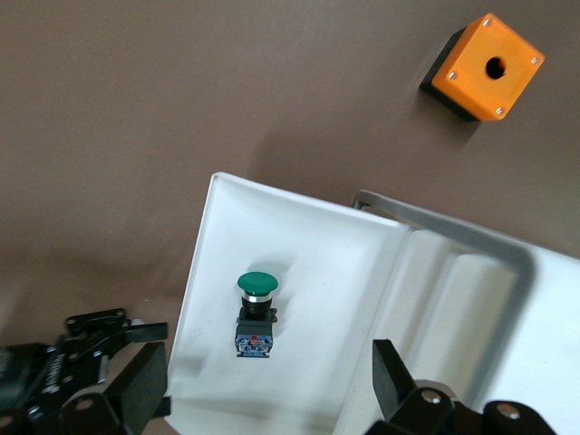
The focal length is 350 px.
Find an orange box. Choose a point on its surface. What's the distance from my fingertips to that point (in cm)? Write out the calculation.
Where the fingertips would meet: at (268, 346), depth ≈ 16.4 cm
Orange box: at (486, 65), depth ≈ 35.4 cm
Forward = object depth - fingertip depth = 35.4 - 16.4 = 19.0 cm
Right of the fingertips ≈ 20.8 cm
Down from the fingertips ≈ -21.6 cm
Total distance = sqrt(forward^2 + right^2 + down^2) = sqrt(19.0^2 + 20.8^2 + (-21.6)^2) = 35.5 cm
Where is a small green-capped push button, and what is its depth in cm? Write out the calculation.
Location: (258, 285)
Opposite edges: (237, 284), (277, 284)
Apparent size = 277 - 237 = 40 px
True size ≈ 3.7 cm
Distance = focal length * true size / apparent size = 350 * 3.7 / 40 = 32.4 cm
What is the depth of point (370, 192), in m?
0.418
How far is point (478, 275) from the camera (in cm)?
21.4
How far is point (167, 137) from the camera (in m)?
0.398
